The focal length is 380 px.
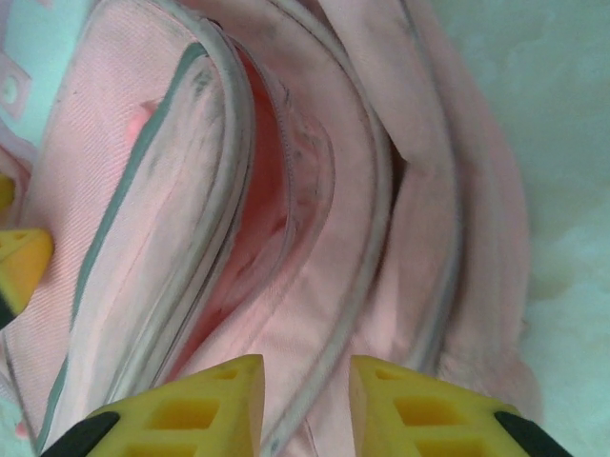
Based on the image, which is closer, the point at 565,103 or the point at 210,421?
the point at 210,421

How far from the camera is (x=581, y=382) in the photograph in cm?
14.4

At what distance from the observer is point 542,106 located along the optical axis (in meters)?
0.146

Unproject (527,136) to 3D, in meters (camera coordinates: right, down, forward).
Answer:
(0.089, -0.039, 0.149)

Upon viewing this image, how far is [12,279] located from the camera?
0.553ft

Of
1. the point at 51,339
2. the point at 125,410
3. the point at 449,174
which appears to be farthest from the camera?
the point at 51,339

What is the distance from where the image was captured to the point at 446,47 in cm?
15.3

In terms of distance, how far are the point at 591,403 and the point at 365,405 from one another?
12.6 cm

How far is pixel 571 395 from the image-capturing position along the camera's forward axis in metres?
0.146

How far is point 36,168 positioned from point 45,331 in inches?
3.42

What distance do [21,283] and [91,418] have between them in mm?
148

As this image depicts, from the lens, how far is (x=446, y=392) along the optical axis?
7.0cm

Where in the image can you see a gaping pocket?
[257, 238]

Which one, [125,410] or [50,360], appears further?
[50,360]

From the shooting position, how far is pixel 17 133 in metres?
0.200

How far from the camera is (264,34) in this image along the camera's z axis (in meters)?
0.151

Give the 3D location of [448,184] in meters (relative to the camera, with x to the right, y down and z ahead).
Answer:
(0.050, -0.017, 0.130)

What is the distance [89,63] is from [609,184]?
21.7cm
